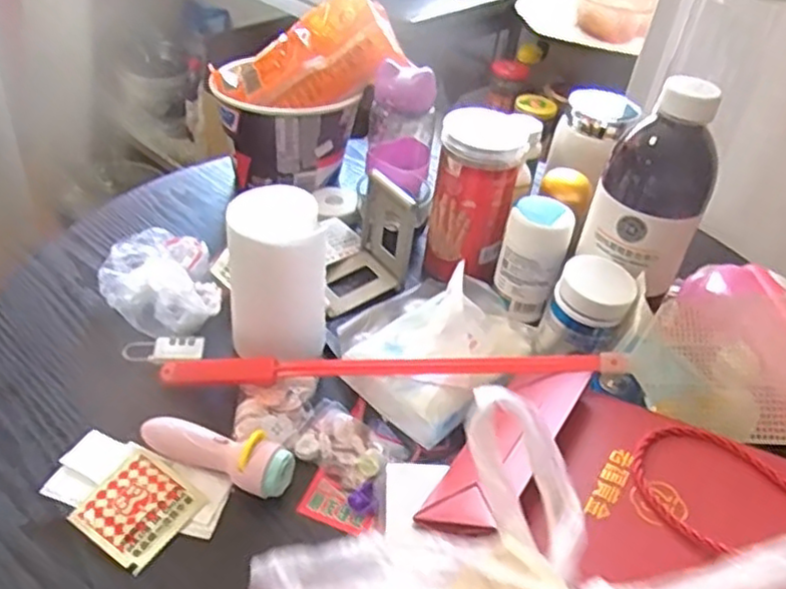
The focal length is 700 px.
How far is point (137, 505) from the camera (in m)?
0.452
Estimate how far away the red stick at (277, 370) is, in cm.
51.7
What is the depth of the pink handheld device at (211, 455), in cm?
47.7
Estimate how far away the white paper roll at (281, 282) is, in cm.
53.9
